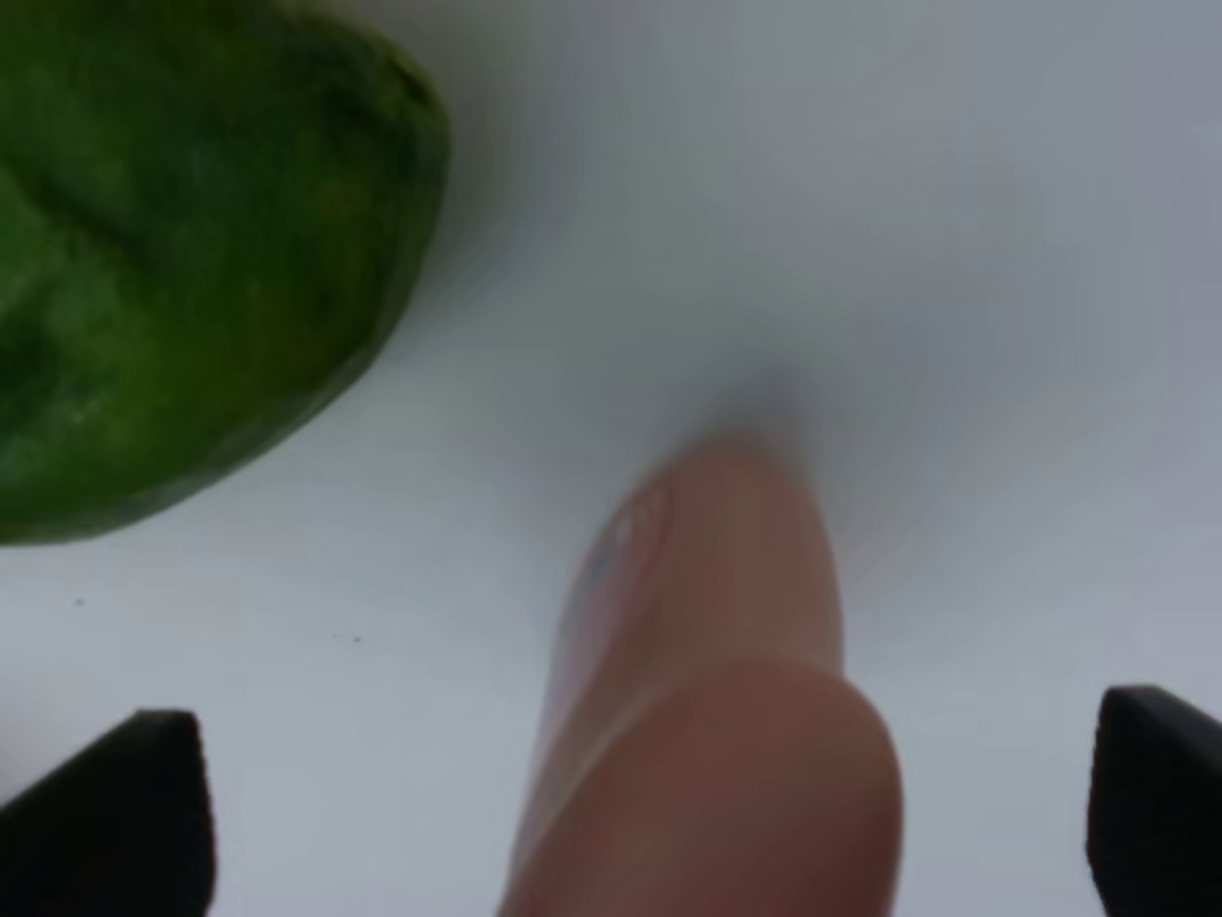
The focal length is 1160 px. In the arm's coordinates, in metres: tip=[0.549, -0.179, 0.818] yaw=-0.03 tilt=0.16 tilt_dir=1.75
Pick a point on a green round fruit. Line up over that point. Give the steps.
Green round fruit: pixel (222, 167)
Spot straight below the gripper: (639, 750)
Error right in the image ~ -0.045 m
Error up in the image ~ 0.057 m
Image right, in the arm's axes = (cos(yaw), sin(yaw)) = (cos(-0.03), sin(-0.03)) = (1.000, -0.030)
Image up, in the arm's axes = (-sin(yaw), cos(yaw)) = (0.030, 1.000)
Move = error right * image right + error up * image up = -0.045 * (1.000, -0.030) + 0.057 * (0.030, 1.000) = (-0.043, 0.058) m
New position = tip + move = (0.549, -0.179) + (-0.043, 0.058) = (0.506, -0.121) m
Distance to move = sqrt((-0.043)**2 + 0.058**2) = 0.072 m
Already lined up (within 0.02 m)? 0.072 >= 0.02, so no
